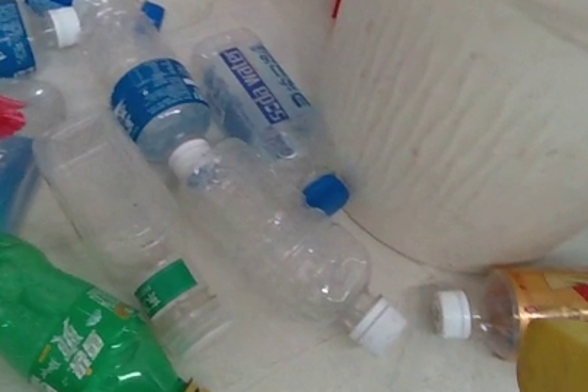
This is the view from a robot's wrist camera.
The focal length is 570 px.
1. Where the green label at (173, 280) is the reference, is the green bottle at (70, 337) right or left of it in the photo?
left
2. Does moving the gripper forward 0.26 m result in the fingertips passing the green bottle? Return a boolean.
true
